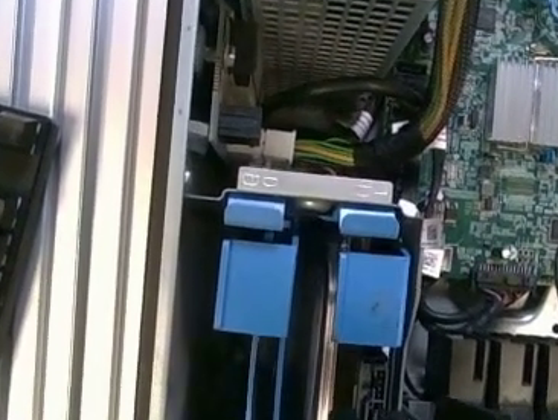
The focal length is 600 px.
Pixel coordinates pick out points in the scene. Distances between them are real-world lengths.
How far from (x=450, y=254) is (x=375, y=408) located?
145 millimetres

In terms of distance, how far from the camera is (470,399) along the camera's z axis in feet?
0.763

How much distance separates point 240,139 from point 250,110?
11 mm

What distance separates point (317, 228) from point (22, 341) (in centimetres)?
21.8

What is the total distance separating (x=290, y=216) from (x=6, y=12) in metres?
0.241

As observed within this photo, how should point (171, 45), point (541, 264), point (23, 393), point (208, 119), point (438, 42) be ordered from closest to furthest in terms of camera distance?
point (171, 45), point (208, 119), point (438, 42), point (541, 264), point (23, 393)

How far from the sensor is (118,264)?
336mm

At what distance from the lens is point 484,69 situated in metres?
0.313

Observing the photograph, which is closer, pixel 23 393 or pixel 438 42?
pixel 438 42

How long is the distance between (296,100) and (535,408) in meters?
0.157

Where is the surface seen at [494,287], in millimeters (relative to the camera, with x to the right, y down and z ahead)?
(113, 41, 304)

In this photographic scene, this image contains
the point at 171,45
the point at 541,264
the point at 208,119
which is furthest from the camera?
the point at 541,264

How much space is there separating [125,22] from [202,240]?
20.6 centimetres

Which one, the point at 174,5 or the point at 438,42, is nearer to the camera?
the point at 174,5

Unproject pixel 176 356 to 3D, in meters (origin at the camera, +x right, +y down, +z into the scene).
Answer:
(-0.028, 0.040, 0.165)

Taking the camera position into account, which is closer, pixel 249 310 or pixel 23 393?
pixel 249 310

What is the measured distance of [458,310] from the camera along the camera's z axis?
308 mm

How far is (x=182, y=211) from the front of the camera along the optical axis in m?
0.160

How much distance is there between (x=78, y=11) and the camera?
340 mm

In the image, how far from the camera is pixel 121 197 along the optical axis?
0.336m

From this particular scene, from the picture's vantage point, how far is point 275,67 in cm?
24.9

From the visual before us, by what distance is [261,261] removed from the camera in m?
0.172

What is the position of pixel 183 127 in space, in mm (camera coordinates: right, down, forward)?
(-24, -21, 159)
